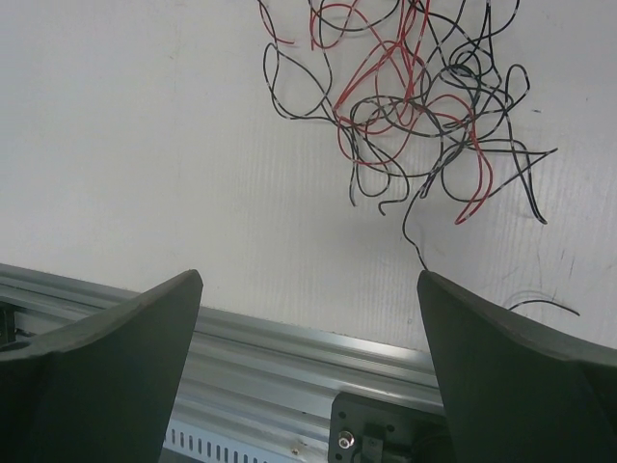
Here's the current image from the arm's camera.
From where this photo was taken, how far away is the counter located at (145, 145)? 35.2 cm
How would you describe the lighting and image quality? Dim, even lighting; slightly soft and grainy.
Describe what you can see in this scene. A tangle of thin red and dark wires lies on a pale, flat surface. Two dark gripper fingers reach in from the lower left and lower right. Along the bottom there is a silvery metal rail with a dark fitting on it.
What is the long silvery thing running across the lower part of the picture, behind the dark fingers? It is a grooved metal rail along the edge of the pale surface.
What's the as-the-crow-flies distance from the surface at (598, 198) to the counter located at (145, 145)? 36.3 cm
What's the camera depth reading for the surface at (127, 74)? 34.7 cm
